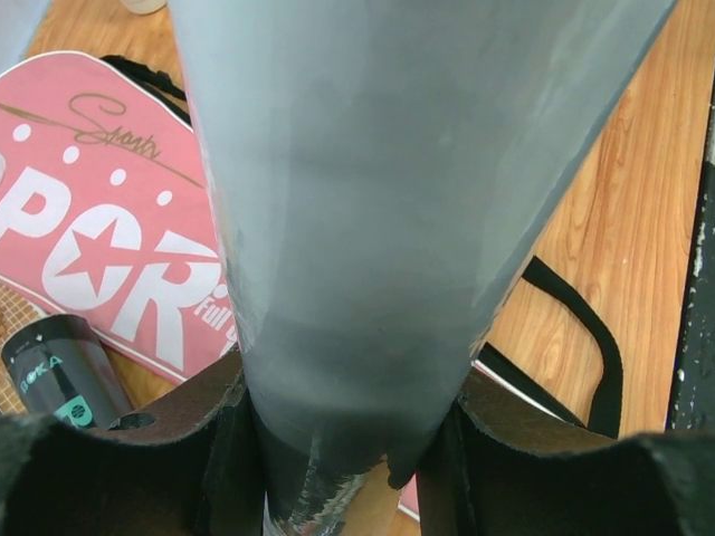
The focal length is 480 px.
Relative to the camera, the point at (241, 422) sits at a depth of 8.3 centimetres.
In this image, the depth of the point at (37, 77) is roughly 51.4 centimetres.
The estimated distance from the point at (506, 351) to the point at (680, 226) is 15.3 centimetres.
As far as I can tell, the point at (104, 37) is 54.1 centimetres from the camera.
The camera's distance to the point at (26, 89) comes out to 51.3 centimetres.
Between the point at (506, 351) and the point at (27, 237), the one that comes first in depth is the point at (506, 351).
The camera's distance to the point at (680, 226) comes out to 34.5 centimetres.
